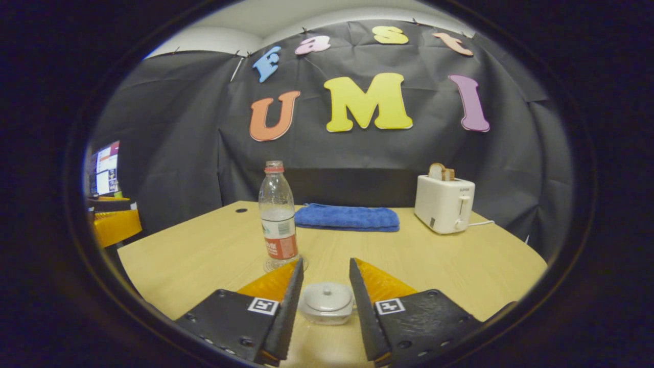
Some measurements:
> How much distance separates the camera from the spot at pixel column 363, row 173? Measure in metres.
0.640
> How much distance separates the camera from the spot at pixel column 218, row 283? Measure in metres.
0.201
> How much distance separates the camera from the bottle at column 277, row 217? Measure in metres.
0.244
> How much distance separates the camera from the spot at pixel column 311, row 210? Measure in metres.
0.602
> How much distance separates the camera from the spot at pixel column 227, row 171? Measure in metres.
0.888
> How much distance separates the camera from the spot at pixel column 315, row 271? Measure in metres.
0.282
